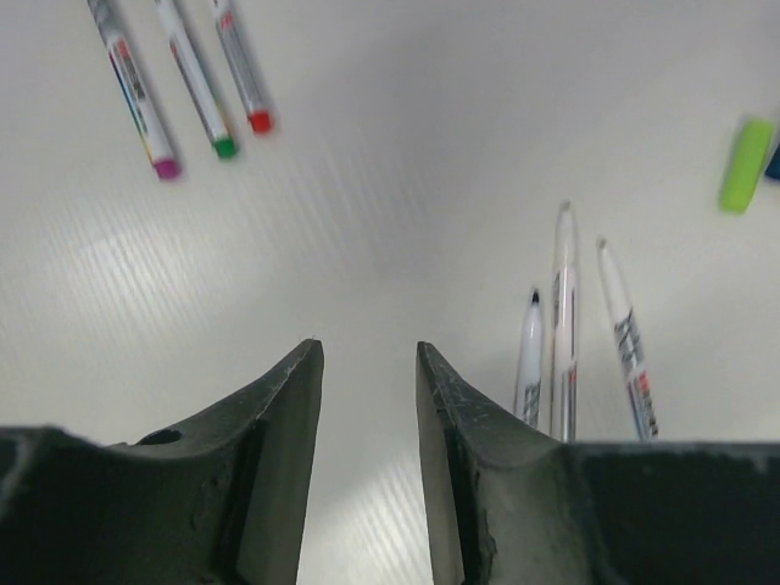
<question>Scanning the photo from the right edge inward, does the magenta cap at pixel (168, 170) show up later than the green cap at pixel (748, 155)?
(A) yes (B) no</question>
<answer>A</answer>
<question>To drag the green cap at pixel (748, 155) away from the magenta cap at pixel (168, 170), should I pull it leftward in the picture?
(A) yes (B) no</question>
<answer>B</answer>
